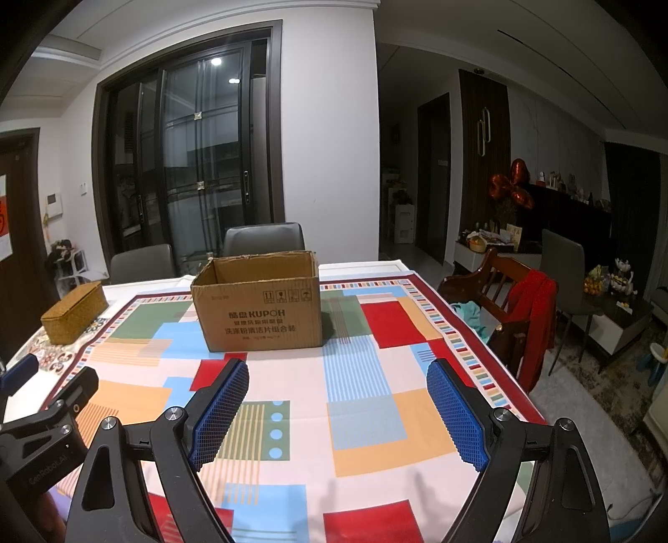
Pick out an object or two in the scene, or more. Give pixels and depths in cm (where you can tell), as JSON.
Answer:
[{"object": "open brown cardboard box", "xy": [260, 307], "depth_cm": 42.8}, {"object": "colourful patterned tablecloth", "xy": [358, 401], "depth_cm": 36.2}, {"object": "woven lidded basket", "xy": [75, 310]}, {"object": "wooden chair", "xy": [500, 300]}]

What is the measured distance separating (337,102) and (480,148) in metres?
1.689

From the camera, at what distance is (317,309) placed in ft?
1.461

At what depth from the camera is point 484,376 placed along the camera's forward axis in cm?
38.2

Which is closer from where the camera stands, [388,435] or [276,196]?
[388,435]

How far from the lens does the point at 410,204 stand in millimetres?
3532

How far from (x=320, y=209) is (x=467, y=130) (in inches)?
72.42

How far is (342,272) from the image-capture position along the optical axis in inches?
33.09

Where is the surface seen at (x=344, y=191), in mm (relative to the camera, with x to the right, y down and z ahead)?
(40, -583, 1497)

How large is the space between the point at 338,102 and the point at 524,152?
7.687 feet

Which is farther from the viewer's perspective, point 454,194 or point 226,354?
point 454,194

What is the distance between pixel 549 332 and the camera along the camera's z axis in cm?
55.8

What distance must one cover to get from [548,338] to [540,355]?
59 mm

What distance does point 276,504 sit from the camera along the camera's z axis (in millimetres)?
210

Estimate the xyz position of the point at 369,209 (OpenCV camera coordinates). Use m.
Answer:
(0.199, -0.488, 1.562)

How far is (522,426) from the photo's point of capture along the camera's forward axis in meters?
0.061

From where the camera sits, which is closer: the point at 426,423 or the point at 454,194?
the point at 426,423

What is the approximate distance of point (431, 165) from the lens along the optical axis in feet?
9.878
